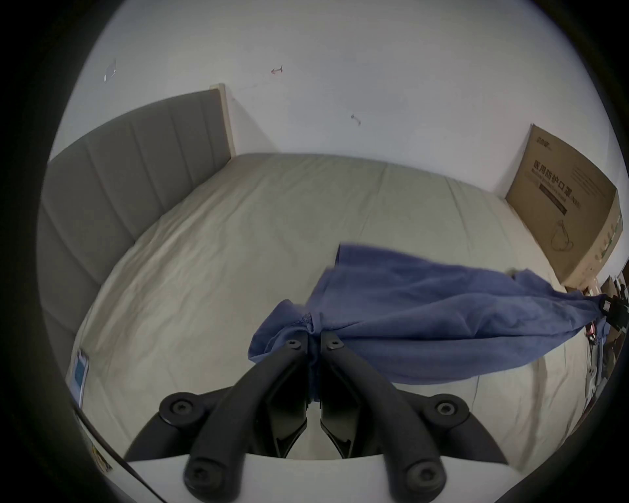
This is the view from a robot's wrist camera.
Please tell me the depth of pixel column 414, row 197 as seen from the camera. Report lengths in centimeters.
50.3 cm.

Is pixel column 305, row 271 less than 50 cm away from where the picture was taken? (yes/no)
Yes.

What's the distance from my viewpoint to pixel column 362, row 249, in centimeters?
33.3 cm.

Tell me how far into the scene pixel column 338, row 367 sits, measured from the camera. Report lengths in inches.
2.8 in.

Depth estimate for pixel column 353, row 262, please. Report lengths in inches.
12.4 in.

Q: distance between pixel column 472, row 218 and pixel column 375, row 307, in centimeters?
49.9 cm.

